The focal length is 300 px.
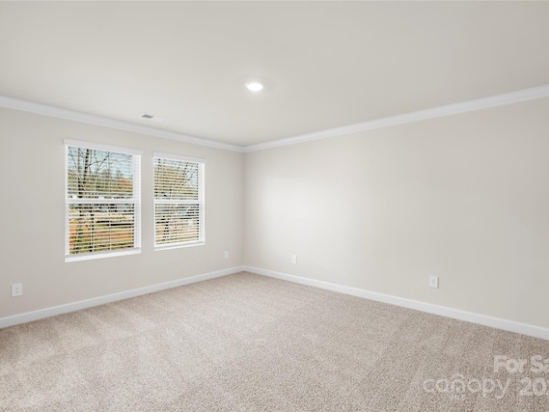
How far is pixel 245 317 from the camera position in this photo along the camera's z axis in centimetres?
331

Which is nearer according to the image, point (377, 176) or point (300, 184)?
point (377, 176)

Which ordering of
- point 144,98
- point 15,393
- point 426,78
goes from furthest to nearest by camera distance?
1. point 144,98
2. point 426,78
3. point 15,393

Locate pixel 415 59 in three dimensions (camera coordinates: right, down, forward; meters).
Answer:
(1.03, -1.07, 2.17)

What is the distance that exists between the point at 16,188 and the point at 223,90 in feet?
7.79

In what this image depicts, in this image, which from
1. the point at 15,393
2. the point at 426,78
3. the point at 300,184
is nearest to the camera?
the point at 15,393

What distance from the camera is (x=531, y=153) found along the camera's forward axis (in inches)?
108

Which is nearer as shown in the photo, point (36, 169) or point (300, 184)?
point (36, 169)

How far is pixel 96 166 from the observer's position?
3.83m

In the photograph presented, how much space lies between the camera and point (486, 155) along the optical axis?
298 cm

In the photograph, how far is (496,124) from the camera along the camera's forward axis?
115 inches

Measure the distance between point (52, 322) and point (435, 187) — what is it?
14.3 feet

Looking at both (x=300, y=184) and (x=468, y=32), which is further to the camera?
(x=300, y=184)

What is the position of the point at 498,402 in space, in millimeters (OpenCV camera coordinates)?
(1419, 1247, 1862)

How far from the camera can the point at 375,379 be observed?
2118 millimetres

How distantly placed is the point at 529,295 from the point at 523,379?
1007 millimetres

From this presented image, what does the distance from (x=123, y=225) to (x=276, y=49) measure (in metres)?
3.13

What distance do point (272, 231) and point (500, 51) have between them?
3.72 meters

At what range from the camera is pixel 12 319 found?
3.17m

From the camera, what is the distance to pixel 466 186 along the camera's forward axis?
311cm

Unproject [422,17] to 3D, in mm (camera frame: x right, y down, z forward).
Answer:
(846, -1076, 1697)

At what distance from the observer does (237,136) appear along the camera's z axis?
465 centimetres

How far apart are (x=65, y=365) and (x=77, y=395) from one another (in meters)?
0.49
